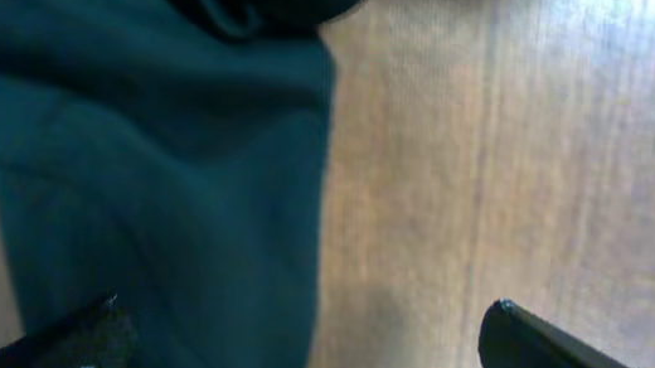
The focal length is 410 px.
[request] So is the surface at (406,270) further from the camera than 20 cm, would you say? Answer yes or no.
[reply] No.
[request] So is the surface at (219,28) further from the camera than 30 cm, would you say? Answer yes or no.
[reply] No.
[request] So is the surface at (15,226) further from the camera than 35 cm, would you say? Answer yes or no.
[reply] No.
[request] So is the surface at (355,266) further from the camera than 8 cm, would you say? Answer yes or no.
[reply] Yes.
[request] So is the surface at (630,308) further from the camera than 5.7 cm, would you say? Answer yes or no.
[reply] Yes.
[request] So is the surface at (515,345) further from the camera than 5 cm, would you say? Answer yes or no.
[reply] Yes.
